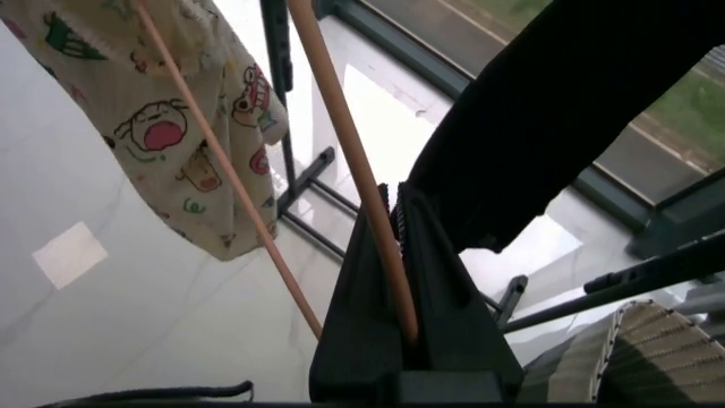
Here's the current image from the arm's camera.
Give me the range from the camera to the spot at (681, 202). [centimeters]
113.7 centimeters.
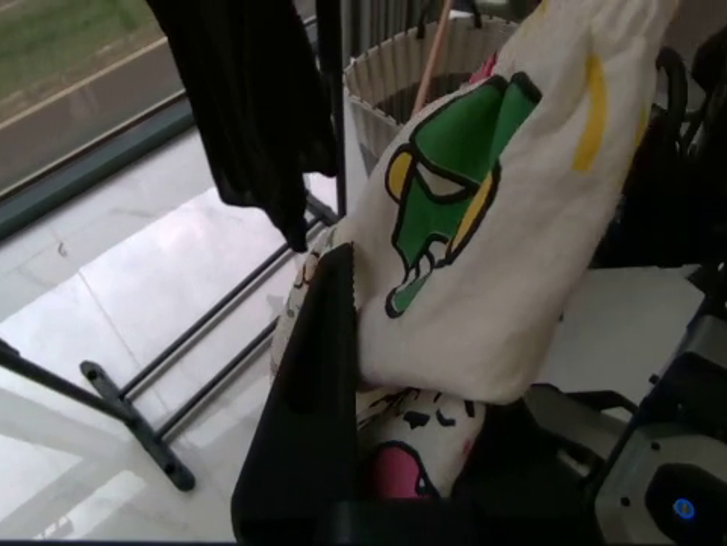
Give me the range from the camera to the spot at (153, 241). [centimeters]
135.4 centimeters.
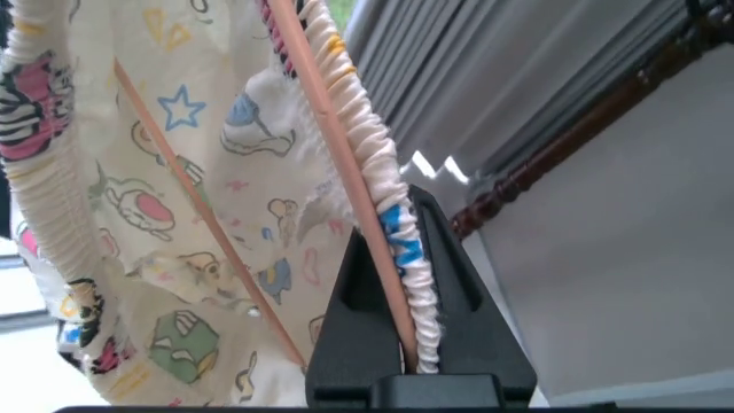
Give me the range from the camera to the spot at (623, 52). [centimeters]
104.8 centimeters.
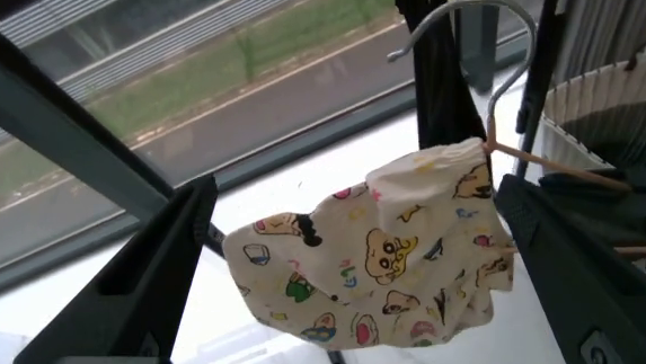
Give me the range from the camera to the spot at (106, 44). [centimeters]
106.6 centimeters.
